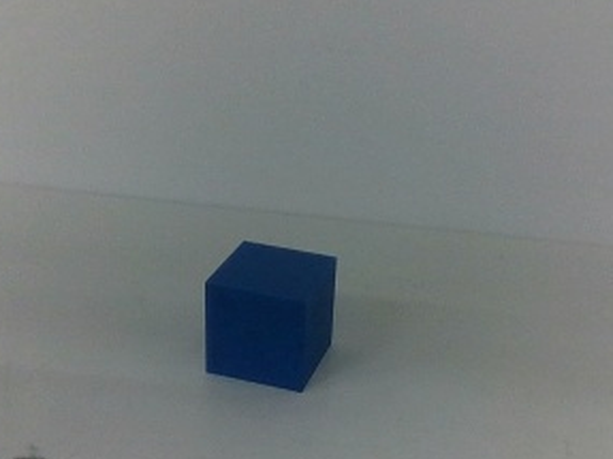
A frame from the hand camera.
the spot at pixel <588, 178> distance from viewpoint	61.5 cm
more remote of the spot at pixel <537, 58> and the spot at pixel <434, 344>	the spot at pixel <537, 58>
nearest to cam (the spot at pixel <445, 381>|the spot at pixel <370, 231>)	the spot at pixel <445, 381>
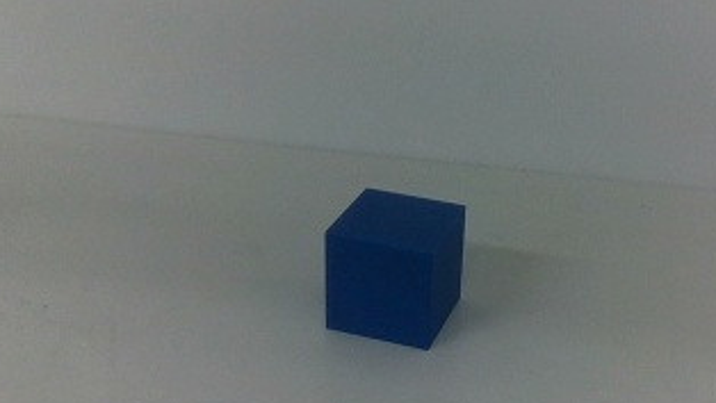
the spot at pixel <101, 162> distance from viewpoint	64.2 cm
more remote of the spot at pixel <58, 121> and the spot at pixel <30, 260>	the spot at pixel <58, 121>
